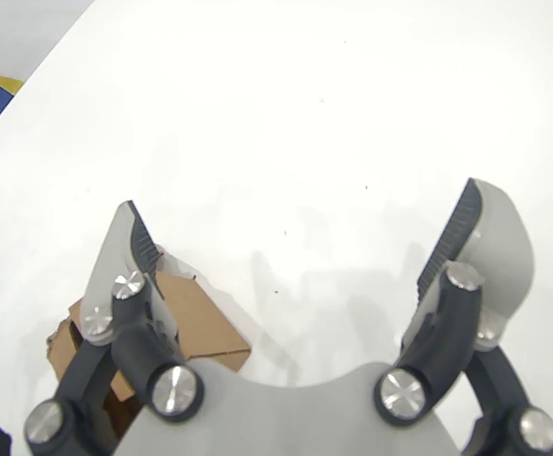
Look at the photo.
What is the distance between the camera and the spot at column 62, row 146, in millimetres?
396 mm.
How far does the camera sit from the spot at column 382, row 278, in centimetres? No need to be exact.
23 cm.
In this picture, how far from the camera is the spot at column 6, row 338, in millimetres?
319 mm.
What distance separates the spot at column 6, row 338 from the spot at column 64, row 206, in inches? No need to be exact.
6 in.
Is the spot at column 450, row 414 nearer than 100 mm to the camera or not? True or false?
False.
